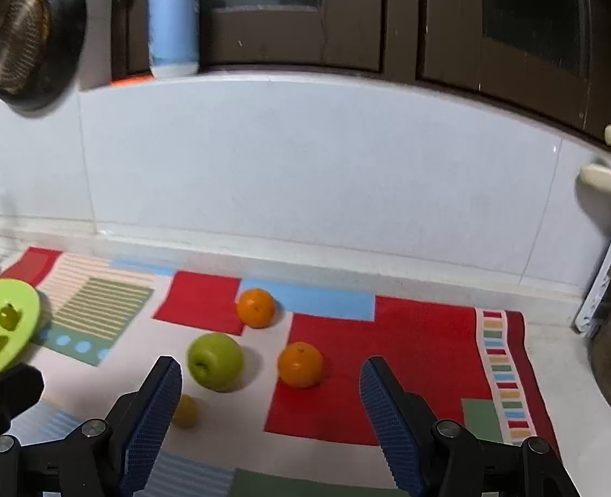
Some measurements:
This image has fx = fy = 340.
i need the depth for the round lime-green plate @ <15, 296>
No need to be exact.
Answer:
~12 inches
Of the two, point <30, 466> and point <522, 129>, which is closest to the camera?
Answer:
point <30, 466>
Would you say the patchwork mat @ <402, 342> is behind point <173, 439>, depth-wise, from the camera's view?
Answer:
yes
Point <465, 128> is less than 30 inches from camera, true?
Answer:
yes
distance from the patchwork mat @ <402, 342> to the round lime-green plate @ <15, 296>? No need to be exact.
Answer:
~19 inches
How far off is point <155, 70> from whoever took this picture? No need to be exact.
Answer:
~13 inches
